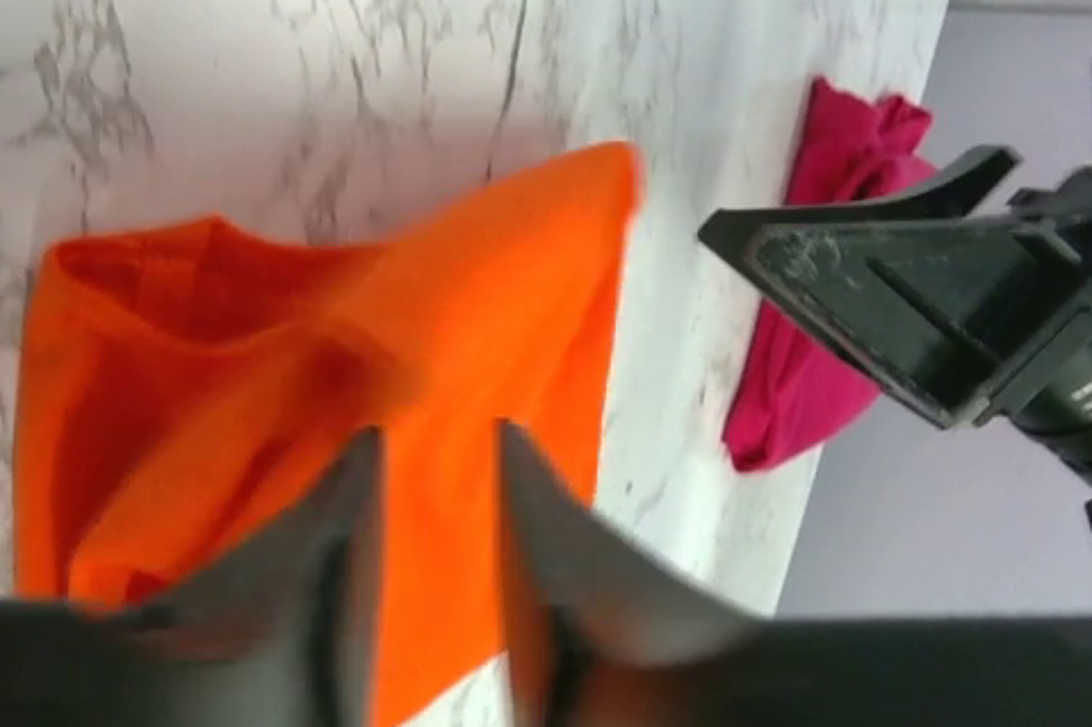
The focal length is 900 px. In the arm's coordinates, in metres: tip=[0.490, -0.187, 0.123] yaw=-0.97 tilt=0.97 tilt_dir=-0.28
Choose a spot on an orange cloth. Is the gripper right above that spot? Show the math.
Orange cloth: pixel (208, 361)
Going straight down, the gripper lands at: (114, 323)
Error right in the picture ≈ 0.018 m
Error up in the picture ≈ -0.011 m
Picture right, in the arm's axes = (cos(yaw), sin(yaw)) = (cos(-0.97), sin(-0.97)) = (0.565, -0.825)
Picture up, in the arm's axes = (-sin(yaw), cos(yaw)) = (0.825, 0.565)
Move = error right · picture right + error up · picture up = 0.018 · (0.565, -0.825) + (-0.011) · (0.825, 0.565) = (0.001, -0.021) m
Target = tip + move = (0.490, -0.187) + (0.001, -0.021) = (0.491, -0.208) m
Length of the move = √(0.001² + (-0.021)²) = 0.021 m
Lined up (within 0.02 m)? 0.021 ≥ 0.02, so no
